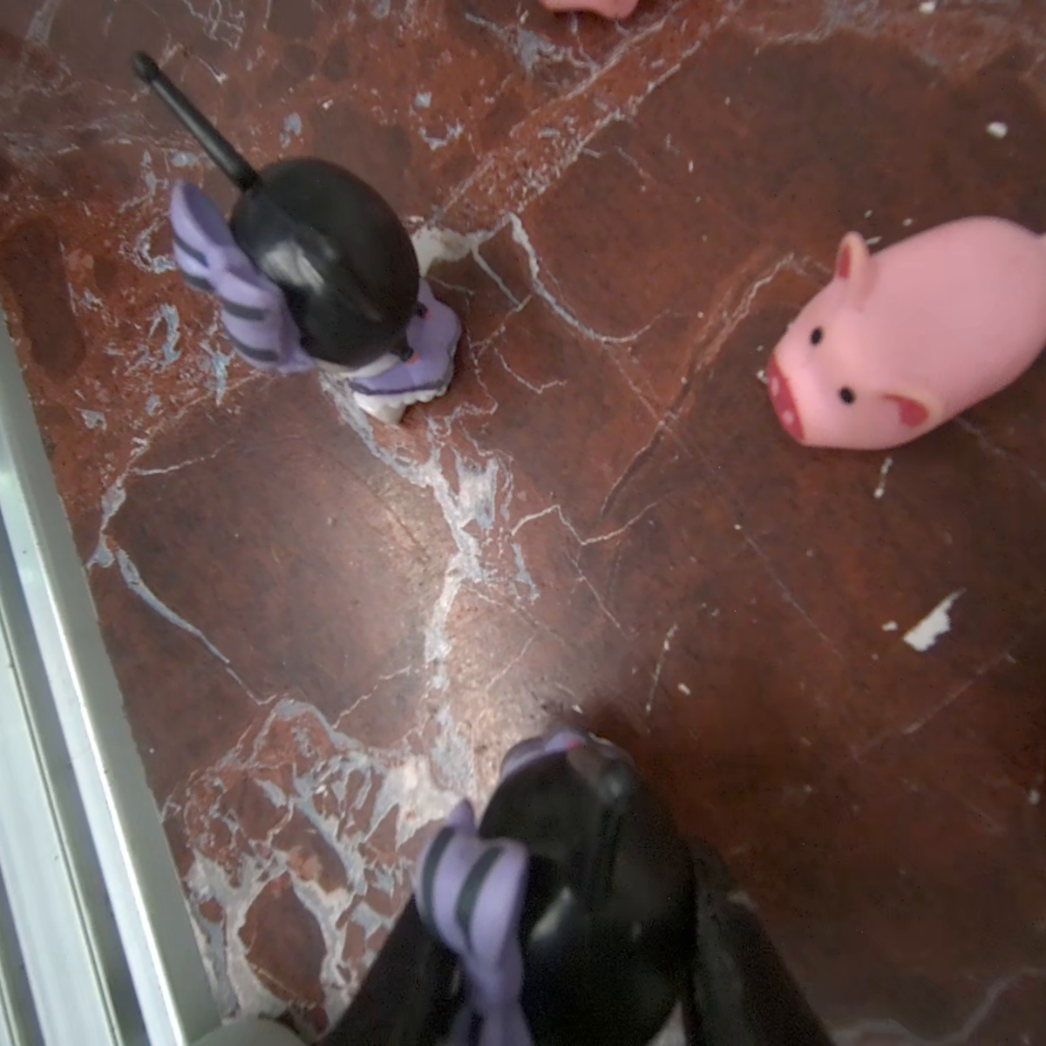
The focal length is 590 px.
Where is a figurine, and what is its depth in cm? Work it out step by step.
Position in the image: (308, 267)
Opposite edges: (228, 330), (325, 161)
Size in the image = sqrt((325 - 228)^2 + (330 - 161)^2) = 195 px
Actual size: about 3.5 cm
Distance = focal length * actual size / size in the image = 590 * 3.5 / 195 = 10.6 cm
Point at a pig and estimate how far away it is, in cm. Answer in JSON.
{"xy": [930, 321], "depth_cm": 9.9}
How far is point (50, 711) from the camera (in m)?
0.157
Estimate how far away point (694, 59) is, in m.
0.138
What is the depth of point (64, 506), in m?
0.164
